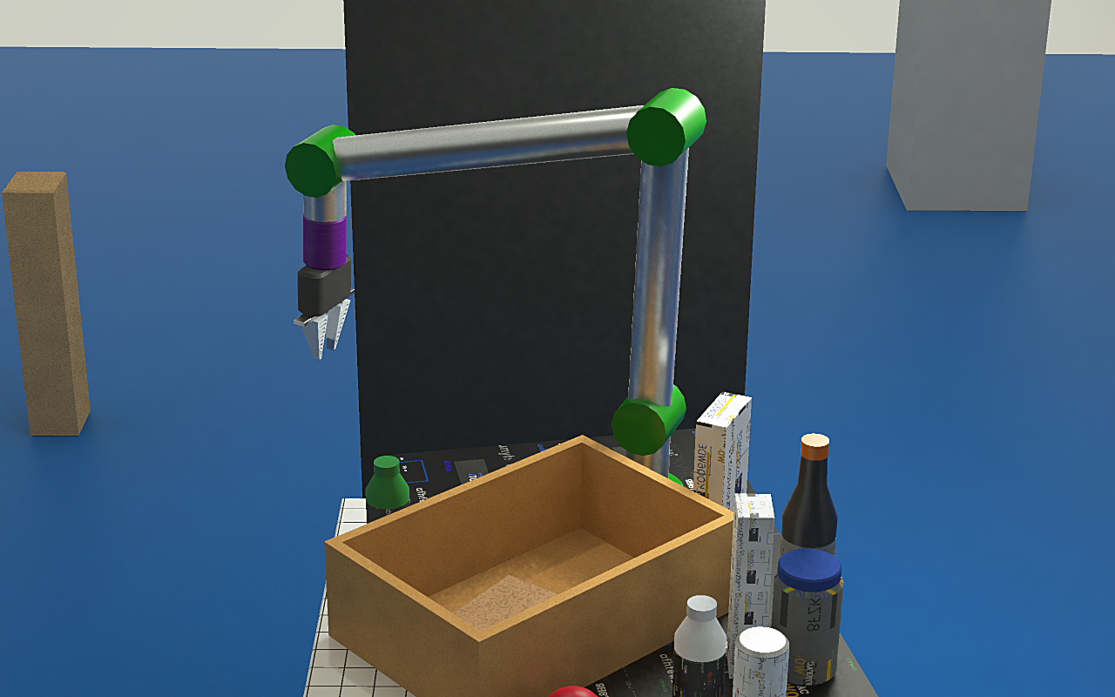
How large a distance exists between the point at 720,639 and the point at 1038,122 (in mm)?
4344

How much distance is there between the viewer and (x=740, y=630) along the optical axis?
2.09m

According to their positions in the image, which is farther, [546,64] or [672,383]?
[546,64]

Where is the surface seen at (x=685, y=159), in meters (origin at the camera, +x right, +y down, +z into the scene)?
(0.146, -0.215, 2.240)

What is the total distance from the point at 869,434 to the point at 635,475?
193.7 centimetres

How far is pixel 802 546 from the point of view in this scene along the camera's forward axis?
214.4cm

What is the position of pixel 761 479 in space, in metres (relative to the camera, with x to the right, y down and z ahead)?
(0.409, 0.263, 3.962)

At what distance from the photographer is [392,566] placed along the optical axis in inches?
86.64

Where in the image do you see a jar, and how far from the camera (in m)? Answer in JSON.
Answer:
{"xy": [808, 613], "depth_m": 2.060}

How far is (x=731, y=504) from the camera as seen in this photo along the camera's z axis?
2.33 metres

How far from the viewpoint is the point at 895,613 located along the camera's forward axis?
3.52m

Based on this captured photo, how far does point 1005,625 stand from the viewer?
3.48 meters

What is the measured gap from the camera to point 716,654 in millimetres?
2008

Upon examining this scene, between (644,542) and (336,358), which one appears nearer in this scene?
(644,542)

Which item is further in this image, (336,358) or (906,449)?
(336,358)

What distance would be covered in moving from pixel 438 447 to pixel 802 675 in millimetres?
875

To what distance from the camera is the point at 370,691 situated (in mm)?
2093

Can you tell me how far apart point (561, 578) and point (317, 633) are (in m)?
0.29
